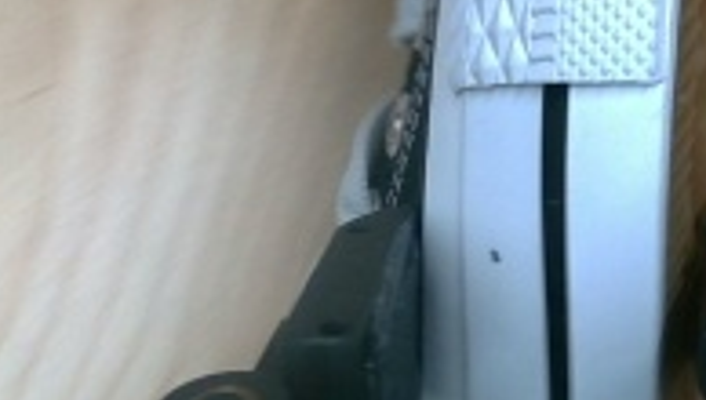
Estimate how far the spot at pixel x=143, y=285 lies from the spot at pixel x=609, y=34 in the physical scene. In centimetres, please. Number only.

12.7

Find the depth of the spot at pixel x=1, y=70. In centimetres, please. Number only.

19.6

Depth of the spot at pixel x=296, y=34 from the viewer? In centimetres, please. Number only.

18.3

I'm wondering how far the spot at pixel x=1, y=70 is from the spot at pixel x=169, y=387. In centimetres, please. Number only.

7.9

Estimate the camera's range to the spot at pixel x=169, y=387. In centimetres, please. Number only.

18.6

Find the depth of the spot at pixel x=125, y=85. In centimetres, please. Number only.

19.0

Hey, which is nearer the camera, the spot at pixel x=609, y=34 or the spot at pixel x=140, y=16?

spot at pixel x=609, y=34

Give me the depth of the spot at pixel x=143, y=285. In centimetres, please. Number only.

18.7

